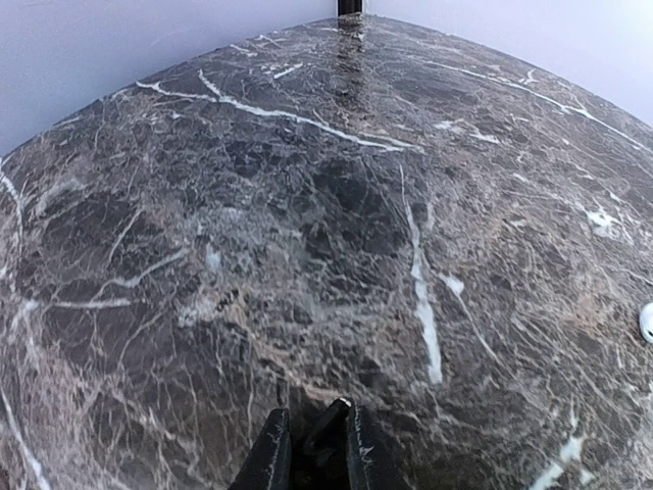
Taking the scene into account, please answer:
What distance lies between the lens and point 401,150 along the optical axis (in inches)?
7.50

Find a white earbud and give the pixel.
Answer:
(645,322)

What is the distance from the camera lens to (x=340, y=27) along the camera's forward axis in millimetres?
385

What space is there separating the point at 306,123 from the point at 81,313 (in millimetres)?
168

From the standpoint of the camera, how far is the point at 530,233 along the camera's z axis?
14.7 cm

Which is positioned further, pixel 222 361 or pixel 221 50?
pixel 221 50

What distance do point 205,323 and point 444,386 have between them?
0.087 m

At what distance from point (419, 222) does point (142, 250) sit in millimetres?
128

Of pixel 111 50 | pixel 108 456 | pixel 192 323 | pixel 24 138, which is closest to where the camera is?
pixel 108 456

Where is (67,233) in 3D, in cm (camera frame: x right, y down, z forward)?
(-13.6, -0.7, 15.8)

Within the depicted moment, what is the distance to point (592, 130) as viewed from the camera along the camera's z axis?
0.220 metres

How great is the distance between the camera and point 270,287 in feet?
0.436

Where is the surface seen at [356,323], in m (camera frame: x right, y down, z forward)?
(0.014, 0.027, 0.122)

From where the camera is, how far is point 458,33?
38.9cm

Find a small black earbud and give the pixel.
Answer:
[332, 427]

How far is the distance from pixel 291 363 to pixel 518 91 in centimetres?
29.8

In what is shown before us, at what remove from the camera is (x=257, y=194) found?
0.170m

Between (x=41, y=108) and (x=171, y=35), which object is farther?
(x=171, y=35)

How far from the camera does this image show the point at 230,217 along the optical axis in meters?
0.159
